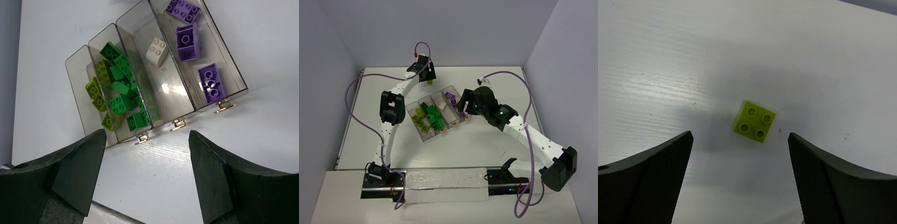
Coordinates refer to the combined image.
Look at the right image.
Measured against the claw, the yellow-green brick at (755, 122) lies right.
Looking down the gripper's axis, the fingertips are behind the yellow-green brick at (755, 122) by 2 centimeters.
